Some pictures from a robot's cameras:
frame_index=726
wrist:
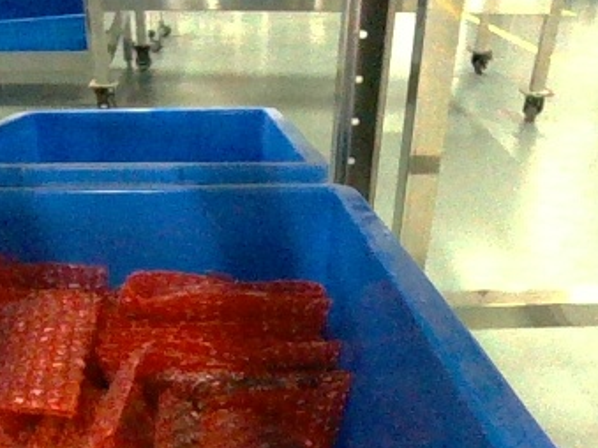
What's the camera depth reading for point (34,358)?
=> 38.2 cm
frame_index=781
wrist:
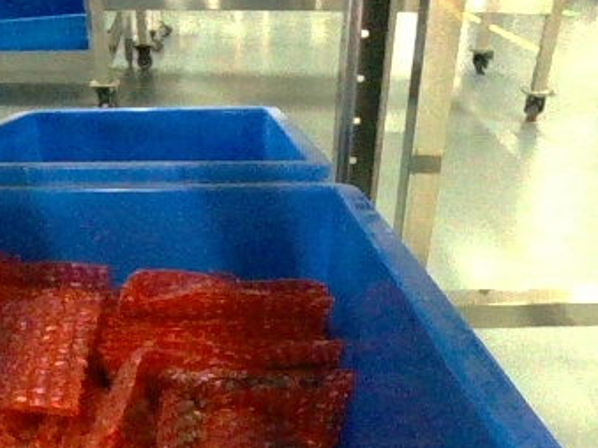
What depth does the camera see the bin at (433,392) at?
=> 26.6 cm
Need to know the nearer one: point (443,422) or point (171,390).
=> Point (443,422)
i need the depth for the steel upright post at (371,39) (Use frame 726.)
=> 80.4 cm
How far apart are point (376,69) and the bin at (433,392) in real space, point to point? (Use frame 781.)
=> 59.4 cm
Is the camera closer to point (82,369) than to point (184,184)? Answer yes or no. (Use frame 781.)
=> Yes
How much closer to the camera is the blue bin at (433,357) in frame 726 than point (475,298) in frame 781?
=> 65.1 cm
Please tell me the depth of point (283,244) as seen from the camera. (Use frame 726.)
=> 53.9 cm
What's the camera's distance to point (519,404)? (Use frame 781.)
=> 22.6 cm
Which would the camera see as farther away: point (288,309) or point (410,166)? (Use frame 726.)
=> Point (410,166)
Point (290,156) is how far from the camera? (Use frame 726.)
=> 69.5 cm
